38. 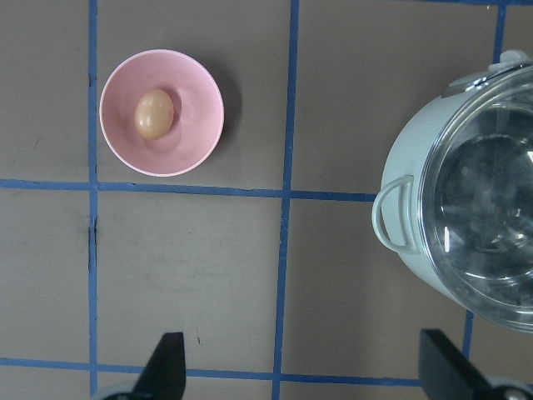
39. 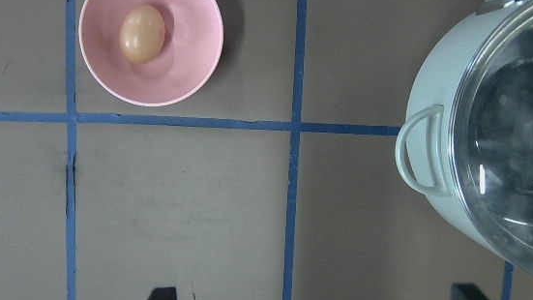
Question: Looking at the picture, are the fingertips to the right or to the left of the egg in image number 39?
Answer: right

